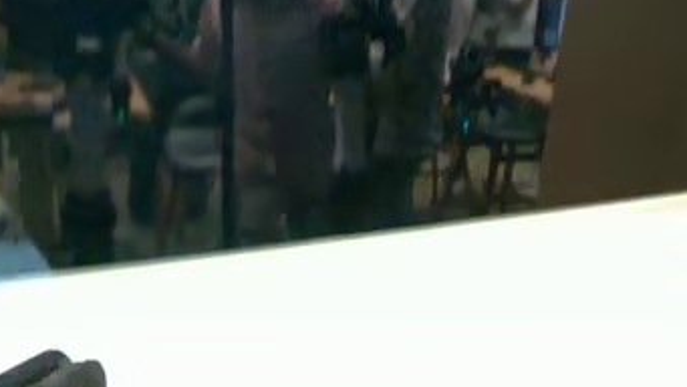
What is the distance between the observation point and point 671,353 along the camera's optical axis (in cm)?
64.4

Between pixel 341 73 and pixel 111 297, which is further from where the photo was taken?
pixel 341 73

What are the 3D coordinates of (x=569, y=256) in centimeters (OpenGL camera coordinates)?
(19.3, -5.4, -54.6)

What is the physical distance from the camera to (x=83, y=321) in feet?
1.35

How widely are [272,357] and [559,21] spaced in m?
0.37

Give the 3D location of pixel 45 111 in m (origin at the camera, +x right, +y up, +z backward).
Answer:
(-0.190, 0.053, -0.437)

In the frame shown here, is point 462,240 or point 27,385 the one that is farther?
point 462,240

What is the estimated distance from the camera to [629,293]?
0.59 meters

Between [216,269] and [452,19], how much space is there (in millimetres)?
272

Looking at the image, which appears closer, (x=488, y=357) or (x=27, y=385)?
(x=27, y=385)

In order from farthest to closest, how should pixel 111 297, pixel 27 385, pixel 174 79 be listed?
pixel 174 79
pixel 111 297
pixel 27 385

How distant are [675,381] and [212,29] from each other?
0.57 metres

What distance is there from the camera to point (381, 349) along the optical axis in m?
0.50

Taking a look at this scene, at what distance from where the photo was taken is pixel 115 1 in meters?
0.43

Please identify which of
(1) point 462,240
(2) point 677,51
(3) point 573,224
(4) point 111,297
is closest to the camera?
(4) point 111,297

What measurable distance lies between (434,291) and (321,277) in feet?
0.31

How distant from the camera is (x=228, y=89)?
0.48m

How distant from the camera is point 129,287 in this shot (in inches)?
16.41

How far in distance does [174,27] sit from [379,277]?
22.5 centimetres

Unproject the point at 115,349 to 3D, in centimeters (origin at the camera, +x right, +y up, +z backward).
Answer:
(-13.8, -9.5, -42.2)

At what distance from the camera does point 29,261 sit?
1.505ft

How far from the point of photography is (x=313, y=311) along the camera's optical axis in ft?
1.53
